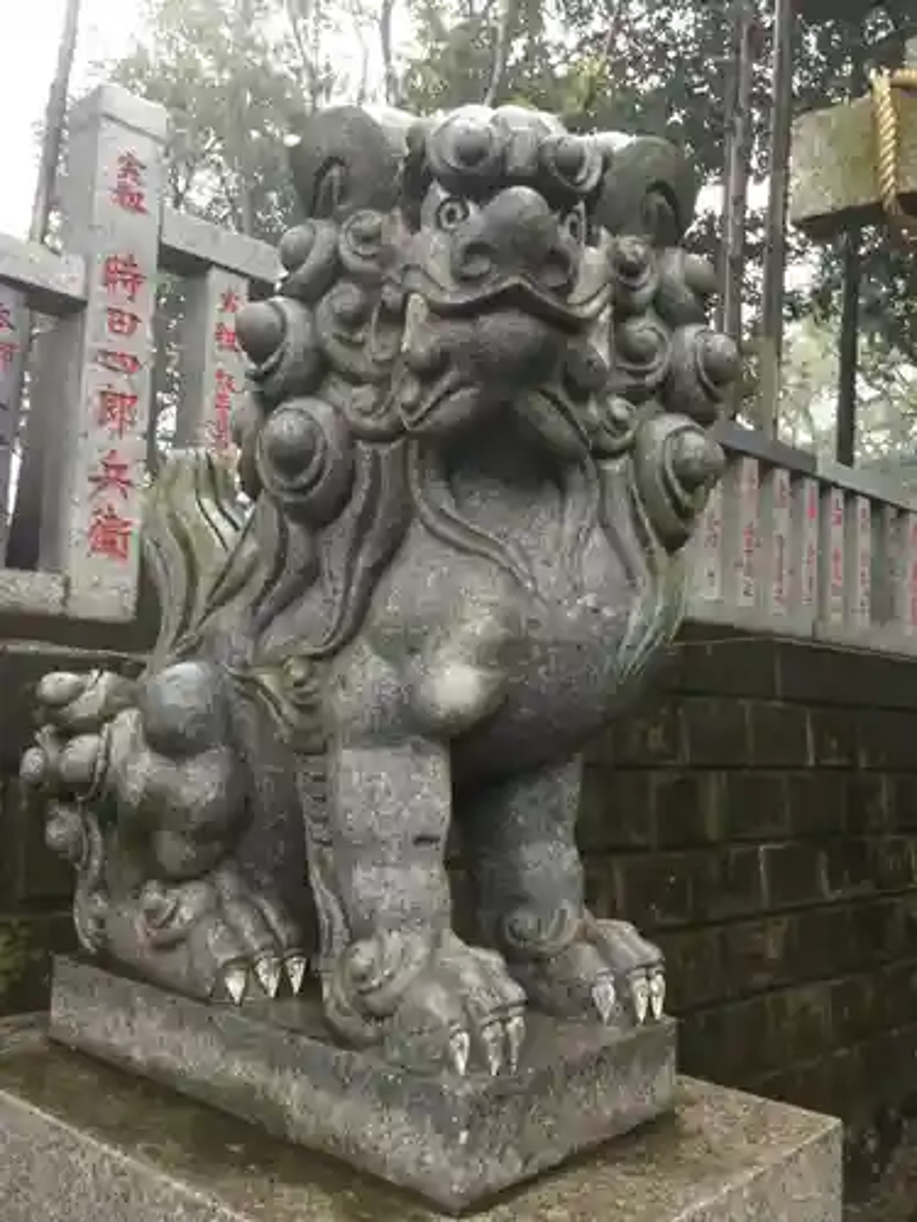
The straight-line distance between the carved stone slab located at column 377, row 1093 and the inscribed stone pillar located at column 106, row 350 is 1.77 metres.
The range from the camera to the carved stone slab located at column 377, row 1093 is 1.88 metres.
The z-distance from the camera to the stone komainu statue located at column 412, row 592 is 2.00 metres.
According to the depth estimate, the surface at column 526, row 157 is 1.90 metres from the camera.
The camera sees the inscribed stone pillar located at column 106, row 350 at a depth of 3.25 metres.
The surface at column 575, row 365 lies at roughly 1.97 metres from the camera.
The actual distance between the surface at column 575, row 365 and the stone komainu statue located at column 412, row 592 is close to 0.31 metres.
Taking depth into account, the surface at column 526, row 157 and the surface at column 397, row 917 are 0.83 metres apart.
